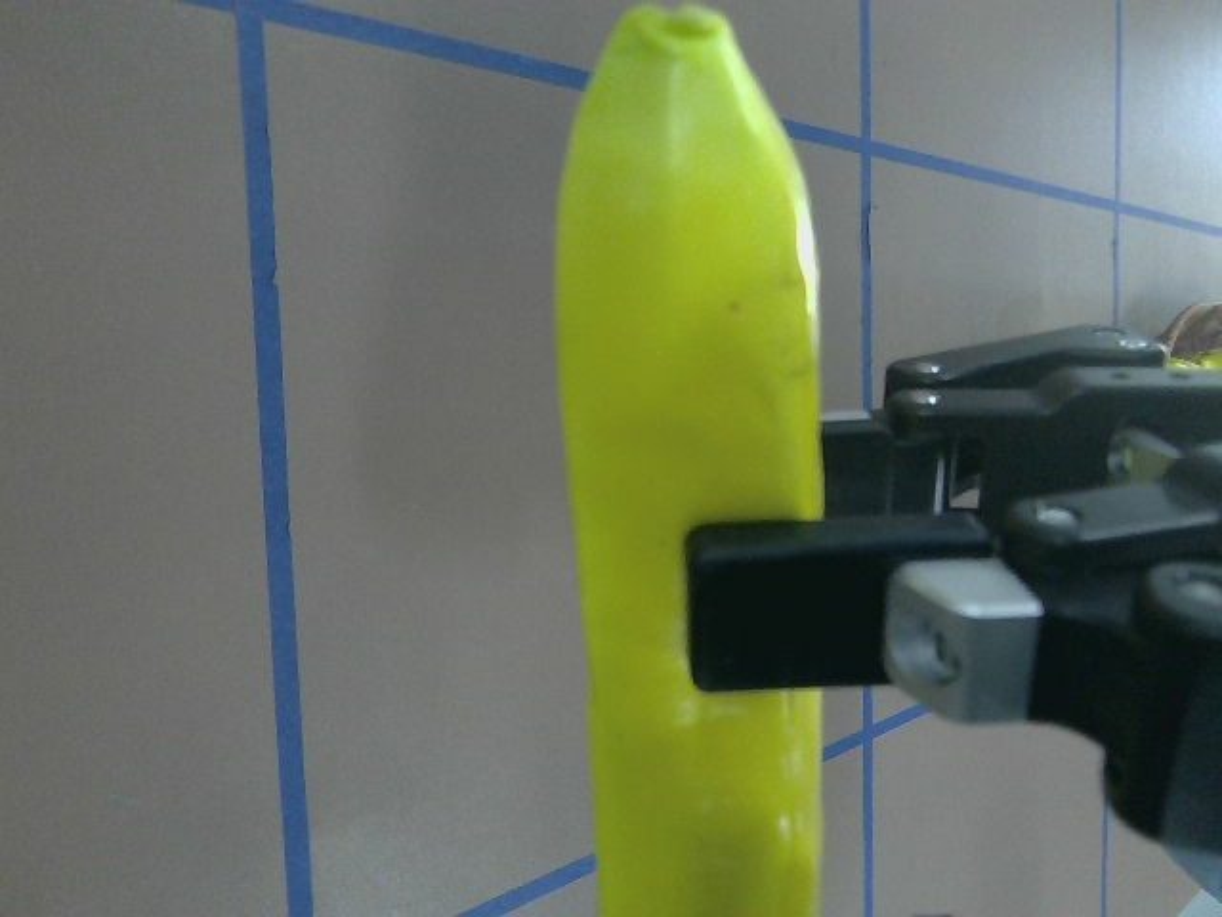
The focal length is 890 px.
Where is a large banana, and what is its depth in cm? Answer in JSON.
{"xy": [684, 272], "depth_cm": 11.8}
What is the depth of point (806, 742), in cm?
13.7
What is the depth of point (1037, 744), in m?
0.775
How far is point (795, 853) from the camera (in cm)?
13.8
